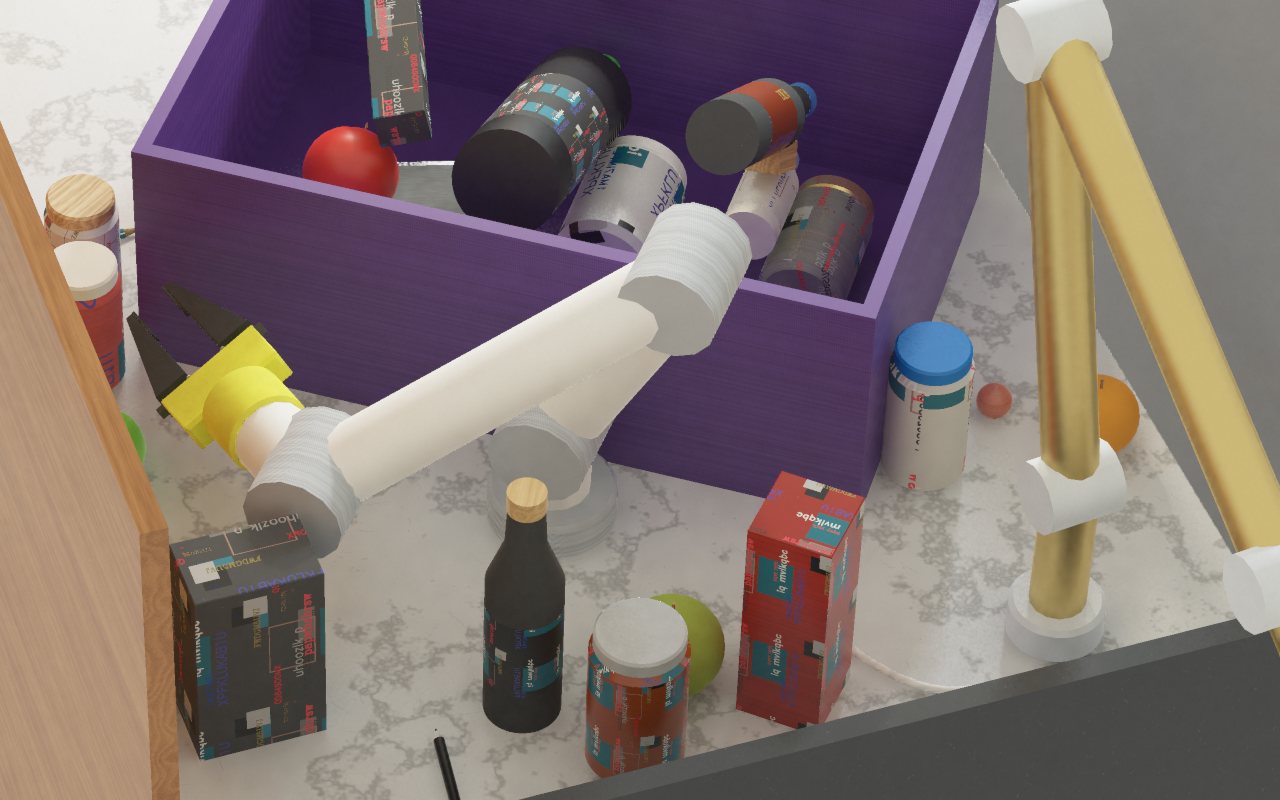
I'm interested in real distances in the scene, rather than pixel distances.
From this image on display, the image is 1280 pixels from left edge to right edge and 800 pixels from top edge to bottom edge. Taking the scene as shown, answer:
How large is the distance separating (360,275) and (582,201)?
0.25 metres

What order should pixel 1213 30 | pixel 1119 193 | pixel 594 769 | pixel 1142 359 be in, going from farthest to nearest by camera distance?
pixel 1142 359
pixel 1213 30
pixel 594 769
pixel 1119 193

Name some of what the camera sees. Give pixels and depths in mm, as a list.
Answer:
- jar (822, 238): 4355 mm

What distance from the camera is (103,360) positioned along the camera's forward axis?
4277 millimetres

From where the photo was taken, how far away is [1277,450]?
4.41 m

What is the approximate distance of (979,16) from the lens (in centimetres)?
433.4

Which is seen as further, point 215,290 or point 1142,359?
point 1142,359

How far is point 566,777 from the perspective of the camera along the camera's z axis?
4.04 metres

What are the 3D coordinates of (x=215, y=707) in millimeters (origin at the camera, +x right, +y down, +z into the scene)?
(-316, 229, 3997)

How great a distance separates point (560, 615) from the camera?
4.00m

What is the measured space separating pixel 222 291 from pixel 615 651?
1.727ft

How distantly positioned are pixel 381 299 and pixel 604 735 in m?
0.44

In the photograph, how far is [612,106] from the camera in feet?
14.31

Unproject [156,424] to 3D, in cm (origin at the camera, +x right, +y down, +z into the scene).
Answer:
(-38.5, 2.0, 428.6)

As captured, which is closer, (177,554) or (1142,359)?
(177,554)

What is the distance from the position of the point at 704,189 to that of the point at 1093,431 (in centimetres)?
60.3

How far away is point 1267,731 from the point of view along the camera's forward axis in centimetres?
405.7

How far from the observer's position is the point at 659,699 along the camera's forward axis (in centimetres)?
395.7
